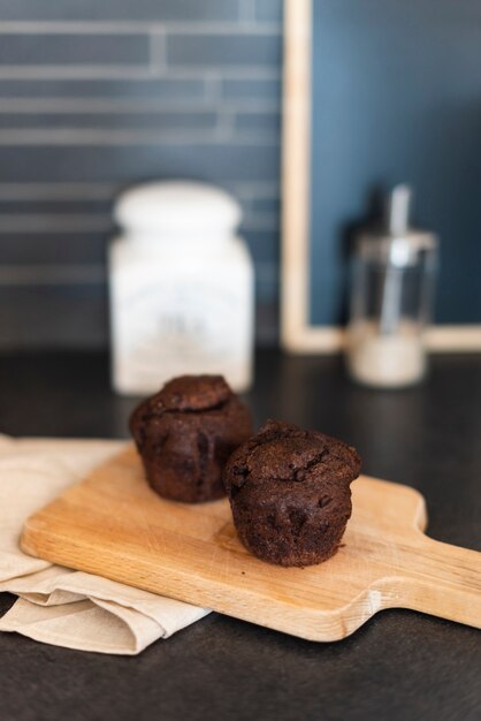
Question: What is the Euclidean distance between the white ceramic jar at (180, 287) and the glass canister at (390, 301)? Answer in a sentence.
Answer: My estimate is 0.18 m.

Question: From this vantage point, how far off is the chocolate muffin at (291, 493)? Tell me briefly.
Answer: About 0.99 m.

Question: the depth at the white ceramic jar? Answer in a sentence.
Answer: The depth is 1.27 m.

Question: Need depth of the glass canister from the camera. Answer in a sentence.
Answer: The glass canister sits about 1.33 m away.

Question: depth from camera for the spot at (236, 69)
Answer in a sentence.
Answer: The spot at (236, 69) sits about 1.33 m away.

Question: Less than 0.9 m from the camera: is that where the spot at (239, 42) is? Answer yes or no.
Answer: No.

